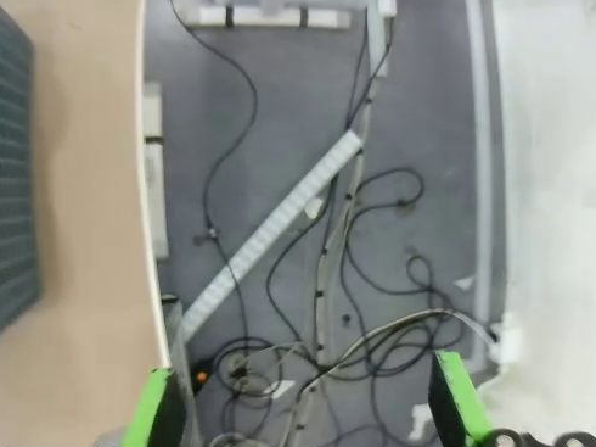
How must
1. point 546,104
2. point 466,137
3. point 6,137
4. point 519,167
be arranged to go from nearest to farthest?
point 6,137 < point 546,104 < point 519,167 < point 466,137

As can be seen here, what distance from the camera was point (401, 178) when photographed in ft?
4.515

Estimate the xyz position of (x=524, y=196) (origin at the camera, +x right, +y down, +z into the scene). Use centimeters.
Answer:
(71.1, -9.4, 126.9)

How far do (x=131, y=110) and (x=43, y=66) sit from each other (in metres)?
0.116

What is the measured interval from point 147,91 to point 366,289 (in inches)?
35.72

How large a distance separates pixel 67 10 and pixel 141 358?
373mm

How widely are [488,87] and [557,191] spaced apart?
18.73 inches

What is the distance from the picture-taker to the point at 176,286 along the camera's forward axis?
130.0 centimetres

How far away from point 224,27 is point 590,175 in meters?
1.132

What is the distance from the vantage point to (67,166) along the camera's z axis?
1.307 feet

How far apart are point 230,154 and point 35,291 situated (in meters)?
0.964

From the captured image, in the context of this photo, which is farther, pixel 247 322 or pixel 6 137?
pixel 247 322

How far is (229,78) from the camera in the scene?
1284 millimetres

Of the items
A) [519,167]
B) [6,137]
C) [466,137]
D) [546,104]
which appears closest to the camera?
[6,137]

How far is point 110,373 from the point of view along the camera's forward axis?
1.360 ft

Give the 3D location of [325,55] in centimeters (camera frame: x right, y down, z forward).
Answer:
(7.9, -52.6, 132.1)

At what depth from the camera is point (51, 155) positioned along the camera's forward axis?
0.395 meters

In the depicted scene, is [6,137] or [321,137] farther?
[321,137]

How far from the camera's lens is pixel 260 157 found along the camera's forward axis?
4.313 feet

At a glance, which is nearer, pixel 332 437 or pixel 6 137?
pixel 6 137

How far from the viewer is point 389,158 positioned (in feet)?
4.489

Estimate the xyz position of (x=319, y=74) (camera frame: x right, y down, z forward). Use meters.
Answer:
(0.061, -0.460, 1.322)

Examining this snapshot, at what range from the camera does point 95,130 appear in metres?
0.401
